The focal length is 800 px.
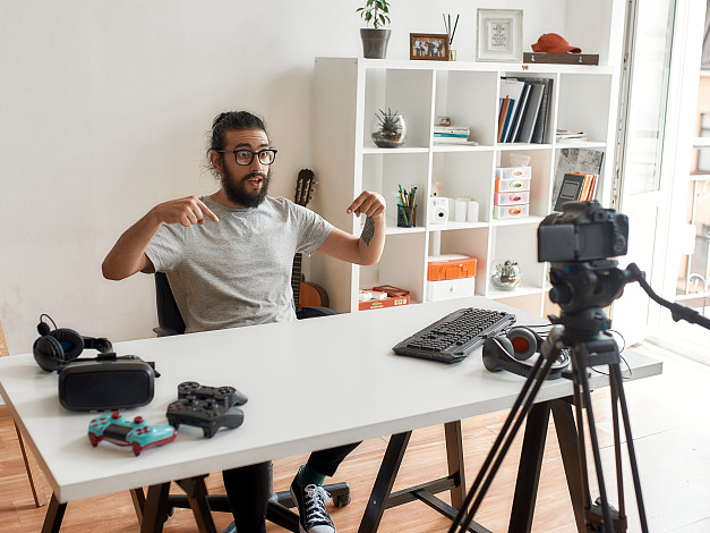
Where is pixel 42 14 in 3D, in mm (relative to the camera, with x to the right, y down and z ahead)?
(-1217, -981, 3076)

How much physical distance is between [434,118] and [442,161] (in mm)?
418

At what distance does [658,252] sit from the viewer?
174 inches

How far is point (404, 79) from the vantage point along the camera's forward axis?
3.71m

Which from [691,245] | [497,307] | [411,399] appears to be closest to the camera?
[411,399]

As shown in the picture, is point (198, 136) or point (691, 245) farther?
point (691, 245)

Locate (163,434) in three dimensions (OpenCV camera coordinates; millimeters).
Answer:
(-333, 293, 1379)

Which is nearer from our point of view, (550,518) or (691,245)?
(550,518)

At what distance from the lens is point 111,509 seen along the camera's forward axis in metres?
2.56

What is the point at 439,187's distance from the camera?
13.2 ft

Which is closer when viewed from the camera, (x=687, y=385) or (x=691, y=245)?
(x=687, y=385)

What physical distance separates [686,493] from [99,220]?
2.49 m

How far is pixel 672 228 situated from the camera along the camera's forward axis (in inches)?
178

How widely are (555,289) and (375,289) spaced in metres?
2.54

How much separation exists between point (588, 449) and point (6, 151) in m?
2.53

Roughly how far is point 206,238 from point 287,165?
4.35ft

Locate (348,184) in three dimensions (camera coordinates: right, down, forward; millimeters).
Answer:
(-30, -357, 3467)

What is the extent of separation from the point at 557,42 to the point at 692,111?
105 cm

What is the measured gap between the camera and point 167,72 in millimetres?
3334

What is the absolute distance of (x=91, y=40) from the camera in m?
3.18

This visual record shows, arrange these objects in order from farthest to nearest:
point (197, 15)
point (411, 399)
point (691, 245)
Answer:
point (691, 245) → point (197, 15) → point (411, 399)

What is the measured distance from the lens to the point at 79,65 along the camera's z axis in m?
3.17

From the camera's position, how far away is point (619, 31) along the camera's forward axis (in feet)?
13.6
